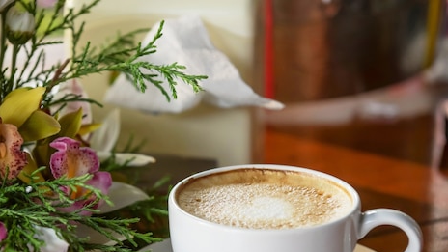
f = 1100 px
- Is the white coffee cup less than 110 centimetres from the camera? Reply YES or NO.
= YES
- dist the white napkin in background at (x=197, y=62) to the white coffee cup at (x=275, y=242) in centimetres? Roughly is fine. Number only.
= 26
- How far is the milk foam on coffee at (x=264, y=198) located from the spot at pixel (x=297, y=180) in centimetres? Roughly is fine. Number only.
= 3
